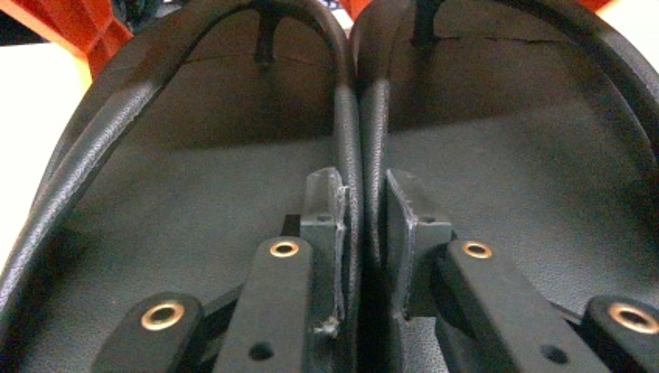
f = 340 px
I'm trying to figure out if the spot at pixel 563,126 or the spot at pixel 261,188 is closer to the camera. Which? The spot at pixel 261,188.
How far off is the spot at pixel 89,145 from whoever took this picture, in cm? 9.6 centimetres.
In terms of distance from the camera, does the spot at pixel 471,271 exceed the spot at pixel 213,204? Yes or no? No.
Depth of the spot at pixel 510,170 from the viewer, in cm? 14.6 centimetres.
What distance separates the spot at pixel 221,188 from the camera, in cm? 14.1 centimetres.
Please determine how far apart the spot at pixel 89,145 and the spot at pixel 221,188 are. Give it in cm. 5.2 centimetres.
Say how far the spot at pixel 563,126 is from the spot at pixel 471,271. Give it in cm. 14.1 centimetres.
